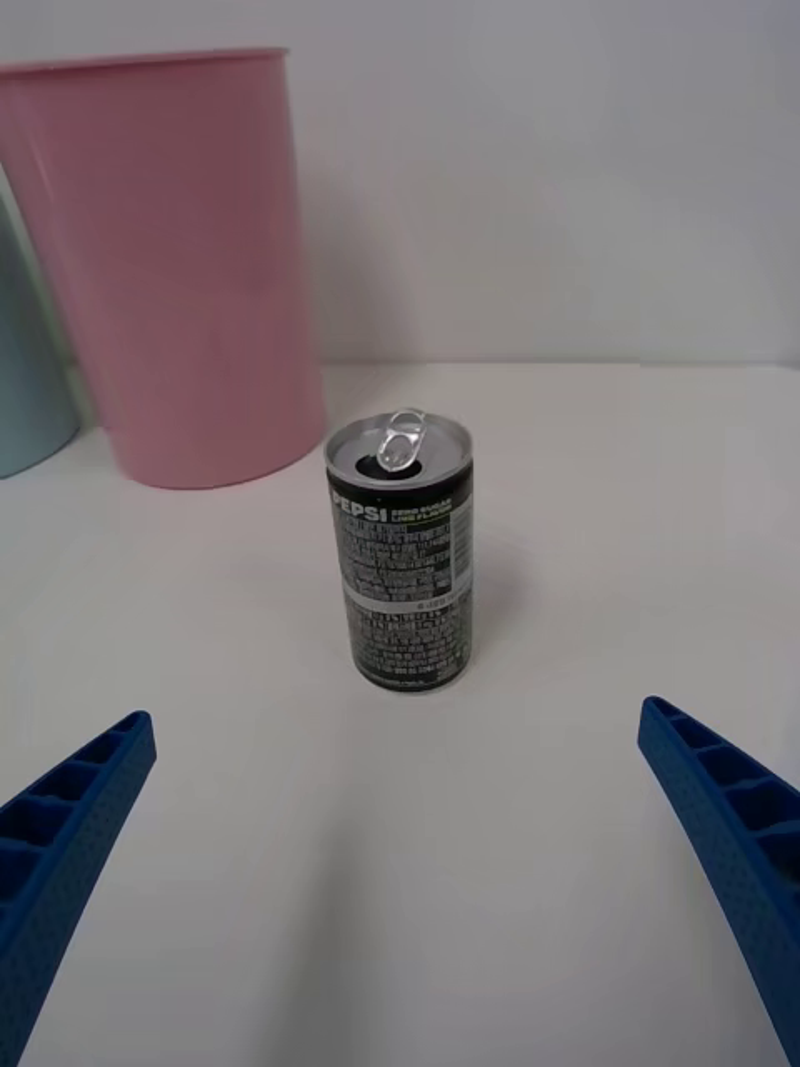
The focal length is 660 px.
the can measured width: 49 mm
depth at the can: 225 mm
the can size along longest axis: 111 mm
